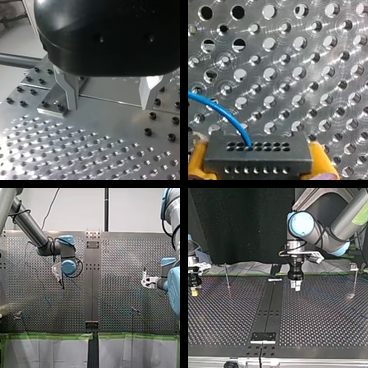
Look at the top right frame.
Q: farther from camera: the spot at 367,125 than the grey connector at pixel 262,162?
A: Yes
Q: The grey connector at pixel 262,162 is how far from the spot at 334,124 in centimetres? Reply in plain English.
A: The distance is about 11.9 cm.
Q: Need depth of the spot at 220,50 from the camera. I need it in centimetres. Reply in plain English.
A: Estimated at 19.4 cm.
Q: Checking: how far is the spot at 313,111 from my camera right now in centimetres? Reply in plain English.
A: Approximately 21.9 cm.
Q: farther from camera: the spot at 203,70 than the spot at 339,145?
A: No
Q: How far off is the spot at 361,119 from whoever took this picture in centimetres? Reply in plain English.
A: Close to 22.3 cm.
